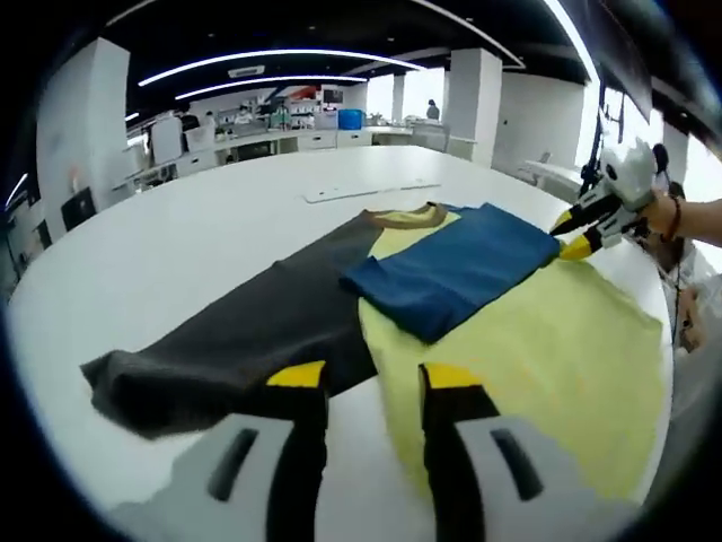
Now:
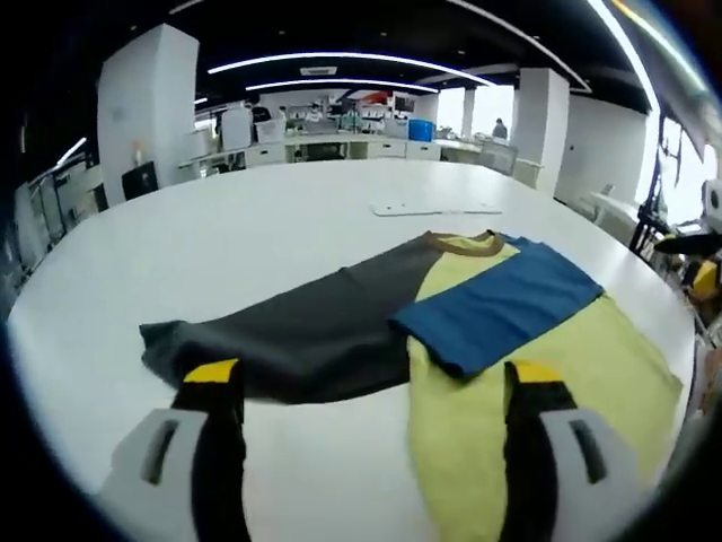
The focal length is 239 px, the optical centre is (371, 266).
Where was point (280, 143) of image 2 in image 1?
[210, 150]
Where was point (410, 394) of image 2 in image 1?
[374, 387]
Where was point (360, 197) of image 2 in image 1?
[291, 188]
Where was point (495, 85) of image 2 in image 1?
[426, 68]
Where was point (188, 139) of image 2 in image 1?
[121, 157]
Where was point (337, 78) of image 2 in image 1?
[265, 77]
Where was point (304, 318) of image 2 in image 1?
[242, 322]
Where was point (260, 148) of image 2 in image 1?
[190, 157]
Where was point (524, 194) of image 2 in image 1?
[460, 167]
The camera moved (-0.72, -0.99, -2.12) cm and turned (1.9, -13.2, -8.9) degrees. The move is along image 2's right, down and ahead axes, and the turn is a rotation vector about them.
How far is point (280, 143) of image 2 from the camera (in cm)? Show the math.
Same point in image 1: (210, 150)
Lens distortion: too large to triangulate
Depth ≈ 186.6 cm
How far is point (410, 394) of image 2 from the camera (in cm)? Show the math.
Same point in image 1: (374, 387)
Lens distortion: too large to triangulate
Depth ≈ 15.0 cm
